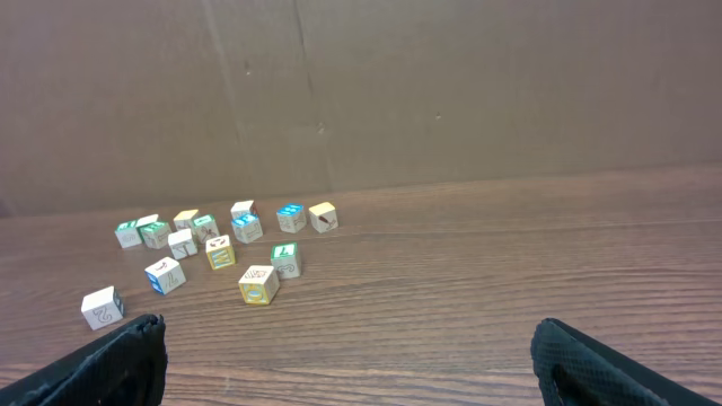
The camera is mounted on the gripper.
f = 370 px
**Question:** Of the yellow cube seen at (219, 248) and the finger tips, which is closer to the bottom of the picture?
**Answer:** The finger tips.

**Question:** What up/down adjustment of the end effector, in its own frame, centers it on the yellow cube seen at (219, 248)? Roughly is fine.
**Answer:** Down 179 mm.

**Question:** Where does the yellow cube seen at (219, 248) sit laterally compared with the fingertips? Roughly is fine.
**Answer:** Left 180 mm.

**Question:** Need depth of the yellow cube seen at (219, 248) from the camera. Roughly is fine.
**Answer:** 470 mm.

